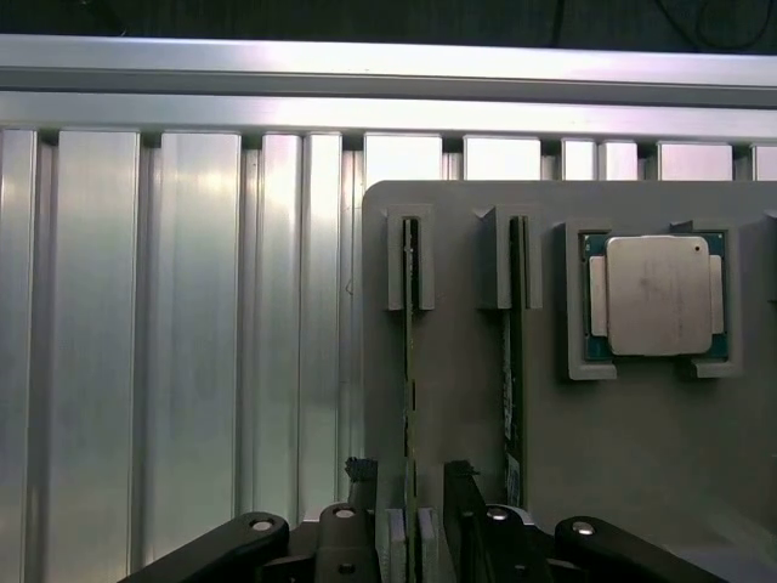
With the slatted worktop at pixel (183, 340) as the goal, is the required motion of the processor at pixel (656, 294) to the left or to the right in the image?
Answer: left
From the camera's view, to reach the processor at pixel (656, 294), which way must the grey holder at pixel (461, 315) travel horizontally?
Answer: right
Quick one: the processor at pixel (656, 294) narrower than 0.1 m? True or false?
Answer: true
